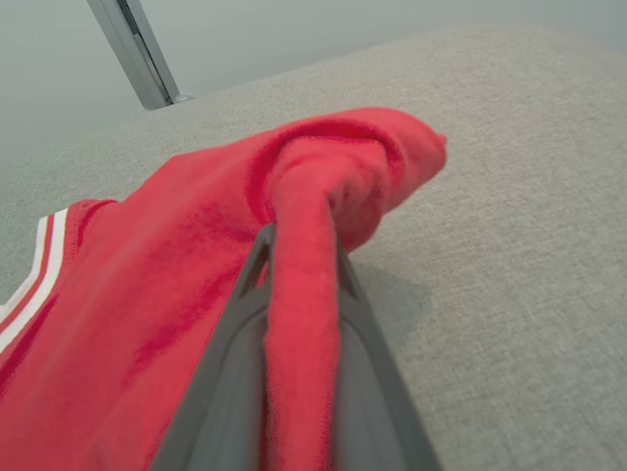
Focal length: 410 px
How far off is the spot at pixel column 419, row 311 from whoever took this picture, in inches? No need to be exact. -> 7 in
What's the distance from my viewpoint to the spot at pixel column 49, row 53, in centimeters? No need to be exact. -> 58 cm
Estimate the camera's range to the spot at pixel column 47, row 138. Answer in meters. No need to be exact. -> 0.66 m
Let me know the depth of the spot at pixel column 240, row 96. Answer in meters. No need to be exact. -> 0.35 m
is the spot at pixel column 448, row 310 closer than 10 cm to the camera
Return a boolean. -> false
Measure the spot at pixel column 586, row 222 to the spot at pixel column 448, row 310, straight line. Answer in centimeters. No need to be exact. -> 8 cm
